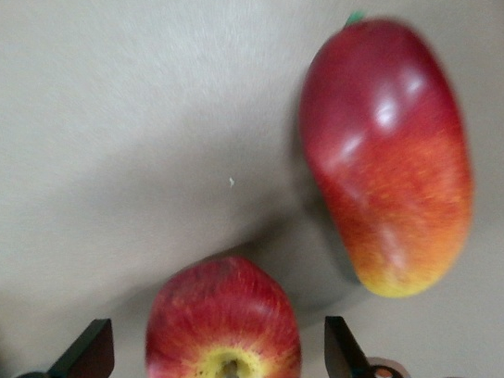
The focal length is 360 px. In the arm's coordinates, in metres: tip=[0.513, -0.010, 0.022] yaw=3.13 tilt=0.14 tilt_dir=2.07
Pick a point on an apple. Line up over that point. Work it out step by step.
Apple: pixel (223, 346)
Where the gripper would land: (221, 326)
Error right in the picture ≈ 0.001 m
Error up in the picture ≈ 0.006 m, after correcting for the viewing angle (in raw pixels, the point is below the landing spot)
Picture right, in the arm's axes = (cos(yaw), sin(yaw)) = (cos(3.13), sin(3.13)) = (-1.000, 0.012)
Picture up, in the arm's axes = (-sin(yaw), cos(yaw)) = (-0.012, -1.000)
Move = error right * picture right + error up * picture up = 0.001 * (-1.000, 0.012) + 0.006 * (-0.012, -1.000) = (-0.001, -0.006) m
New position = tip + move = (0.513, -0.010) + (-0.001, -0.006) = (0.512, -0.016) m
Length of the move = sqrt((-0.001)^2 + (-0.006)^2) = 0.006 m
Lined up before moving (within 0.02 m)? 0.006 < 0.02, so yes
